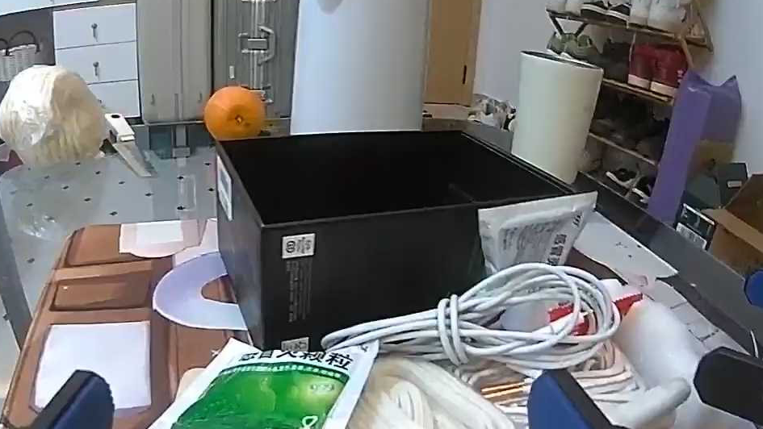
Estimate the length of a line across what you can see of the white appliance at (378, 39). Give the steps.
True size ≈ 13.5 cm
Edges: (296, 34), (429, 43)
Size in the image = √((429 - 296)² + (43 - 34)²) = 133 px
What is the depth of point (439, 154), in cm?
34.2
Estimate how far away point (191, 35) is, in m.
1.793
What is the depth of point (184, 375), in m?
0.213
